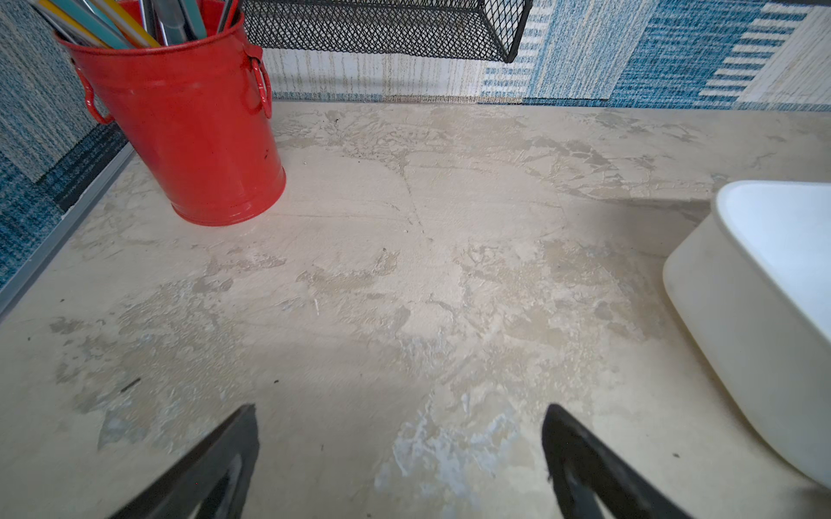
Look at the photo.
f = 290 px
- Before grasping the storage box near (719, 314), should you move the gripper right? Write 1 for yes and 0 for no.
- 1
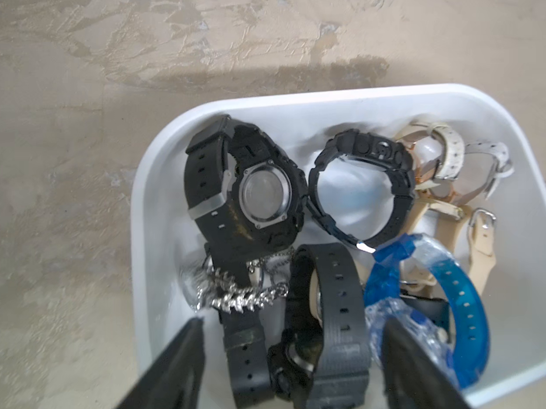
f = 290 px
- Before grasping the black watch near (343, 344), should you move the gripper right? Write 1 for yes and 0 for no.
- 1
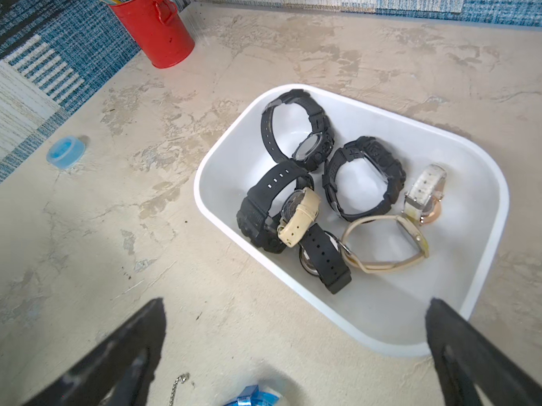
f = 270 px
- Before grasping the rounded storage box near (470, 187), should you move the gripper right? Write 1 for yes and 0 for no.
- 1
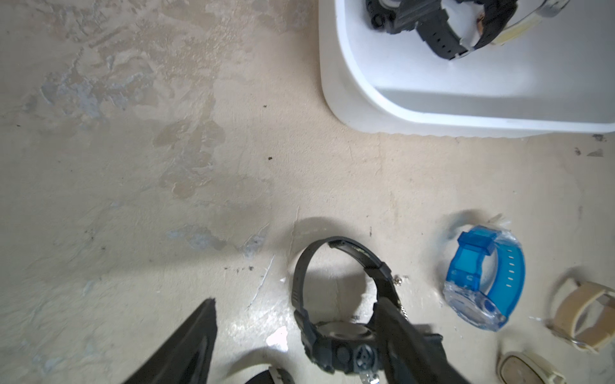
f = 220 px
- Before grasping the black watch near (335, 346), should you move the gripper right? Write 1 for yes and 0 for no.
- 1
